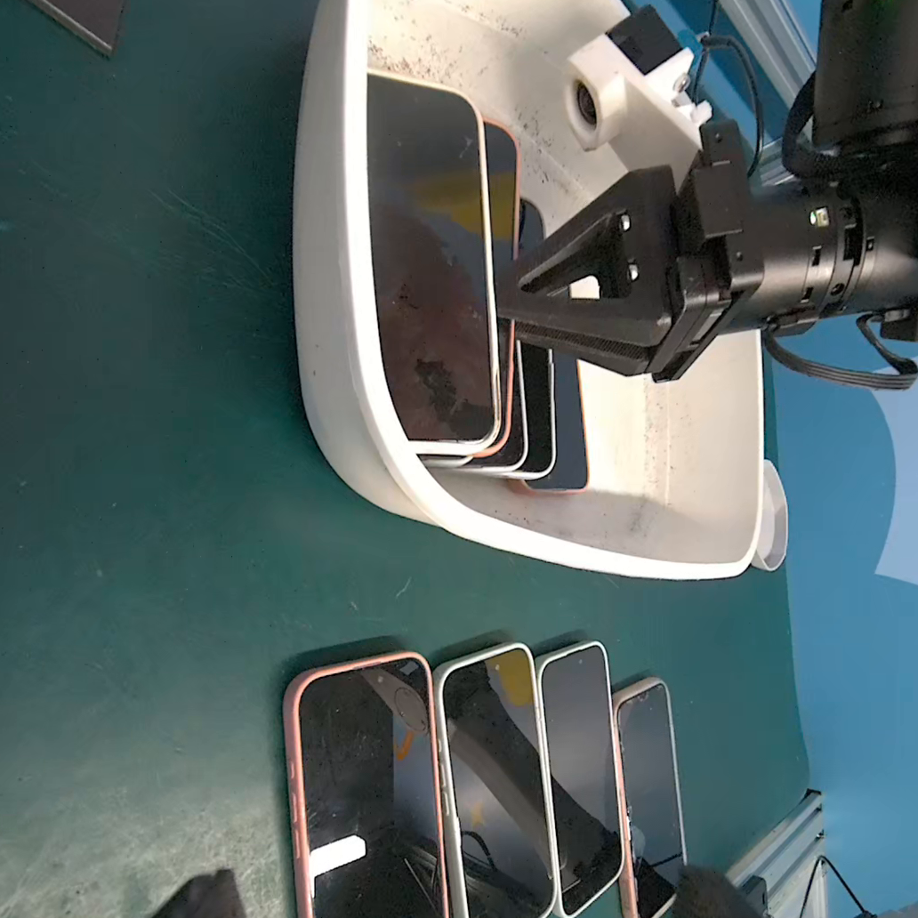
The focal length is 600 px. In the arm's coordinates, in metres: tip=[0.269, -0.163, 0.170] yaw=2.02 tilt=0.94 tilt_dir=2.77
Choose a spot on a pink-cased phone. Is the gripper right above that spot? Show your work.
Pink-cased phone: pixel (350, 667)
Going straight down, the gripper lands at: (140, 736)
Offset right in the picture ≈ 0.079 m
Offset up in the picture ≈ 0.016 m
Picture right, in the arm's axes = (cos(yaw), sin(yaw)) = (cos(2.02), sin(2.02)) = (-0.434, 0.901)
Picture up, in the arm's axes = (-sin(yaw), cos(yaw)) = (-0.901, -0.434)
Move = offset right × picture right + offset up × picture up = 0.079 × (-0.434, 0.901) + 0.016 × (-0.901, -0.434) = (-0.049, 0.064) m
Goal = tip + move = (0.269, -0.163) + (-0.049, 0.064) = (0.220, -0.099) m
Length of the move = √((-0.049)² + 0.064²) = 0.081 m
Lined up (within 0.02 m)? 0.081 ≥ 0.02, so no
